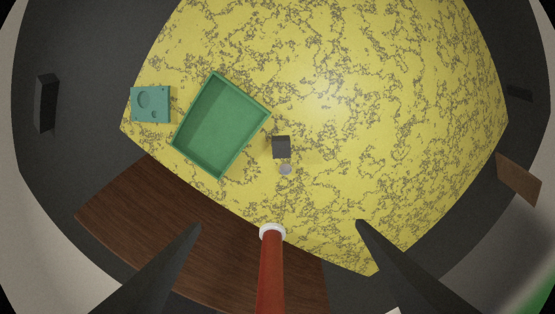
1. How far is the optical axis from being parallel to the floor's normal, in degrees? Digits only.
24
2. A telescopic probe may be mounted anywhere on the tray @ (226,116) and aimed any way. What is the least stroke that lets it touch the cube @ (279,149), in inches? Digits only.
1.5
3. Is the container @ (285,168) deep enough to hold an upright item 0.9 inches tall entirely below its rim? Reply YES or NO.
NO
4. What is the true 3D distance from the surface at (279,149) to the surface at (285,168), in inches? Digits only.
3.2
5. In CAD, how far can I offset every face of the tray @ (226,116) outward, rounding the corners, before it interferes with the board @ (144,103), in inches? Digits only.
1.4
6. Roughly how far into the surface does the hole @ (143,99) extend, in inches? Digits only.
0.2
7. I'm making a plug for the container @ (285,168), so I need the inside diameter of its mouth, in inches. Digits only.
1.2
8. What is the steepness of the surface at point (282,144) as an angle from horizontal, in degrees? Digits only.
0
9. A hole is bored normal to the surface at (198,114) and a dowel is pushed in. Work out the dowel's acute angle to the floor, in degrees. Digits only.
90
